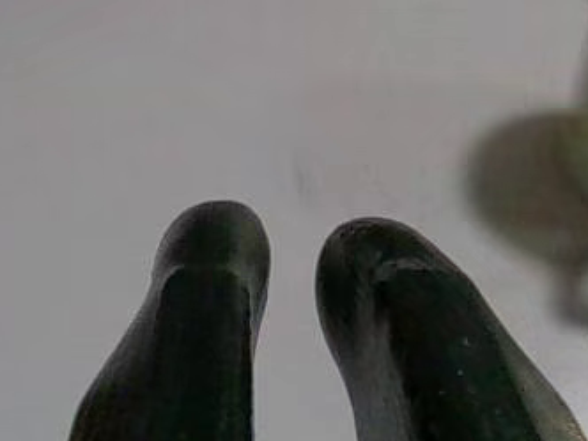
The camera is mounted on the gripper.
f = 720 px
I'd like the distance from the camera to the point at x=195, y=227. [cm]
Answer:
9.0 centimetres
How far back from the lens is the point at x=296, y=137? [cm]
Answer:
32.6 centimetres
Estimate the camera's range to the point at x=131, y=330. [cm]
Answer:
7.3 centimetres
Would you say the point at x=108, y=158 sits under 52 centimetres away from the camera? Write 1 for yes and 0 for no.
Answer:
1
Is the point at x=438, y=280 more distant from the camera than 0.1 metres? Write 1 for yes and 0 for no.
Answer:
0
